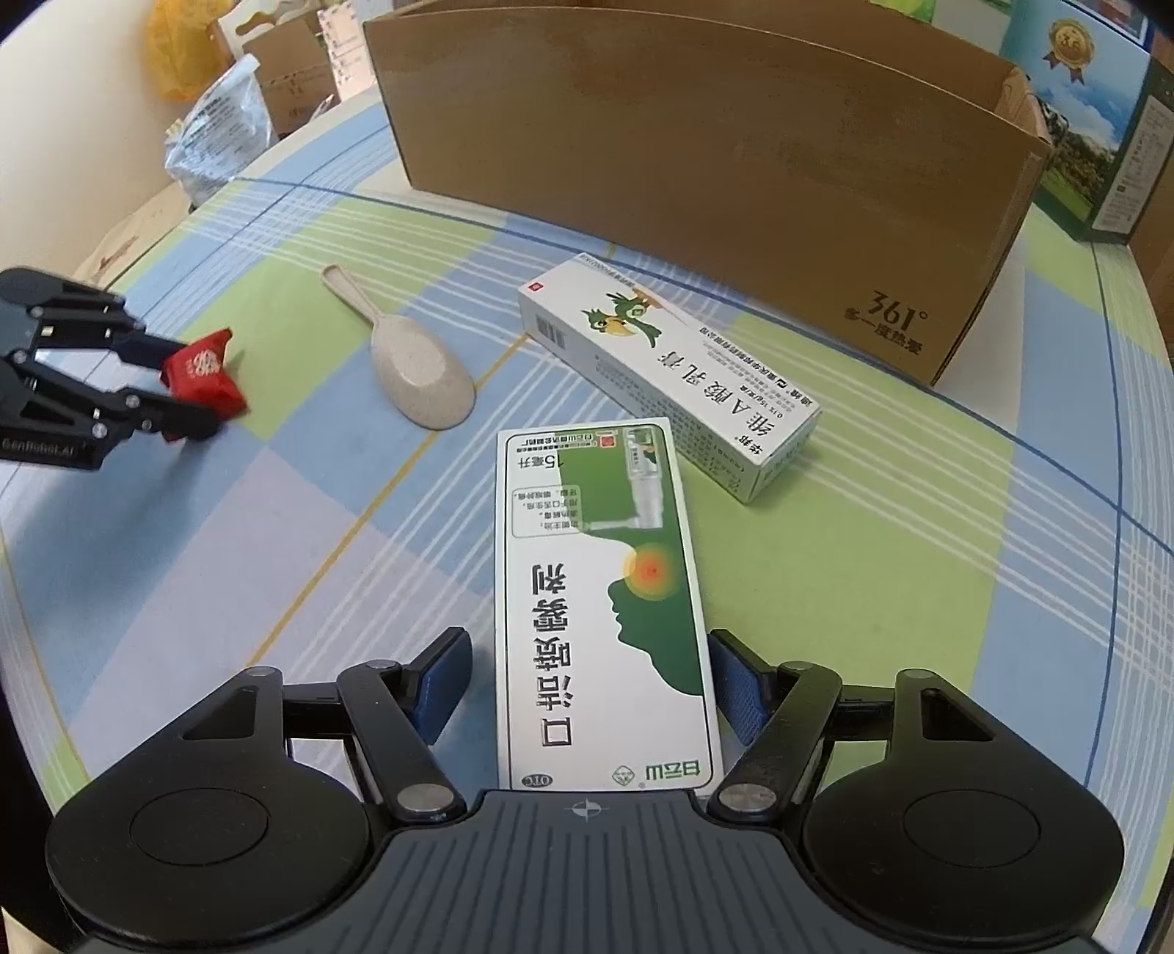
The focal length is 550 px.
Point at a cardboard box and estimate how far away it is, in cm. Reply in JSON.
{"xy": [739, 422], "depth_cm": 17.6}
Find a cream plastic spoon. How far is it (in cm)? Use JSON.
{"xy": [422, 376], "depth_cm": 20.8}
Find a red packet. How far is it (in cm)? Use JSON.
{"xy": [193, 376], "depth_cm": 20.6}
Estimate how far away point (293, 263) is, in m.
0.29
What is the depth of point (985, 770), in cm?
5.2
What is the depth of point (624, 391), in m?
0.20
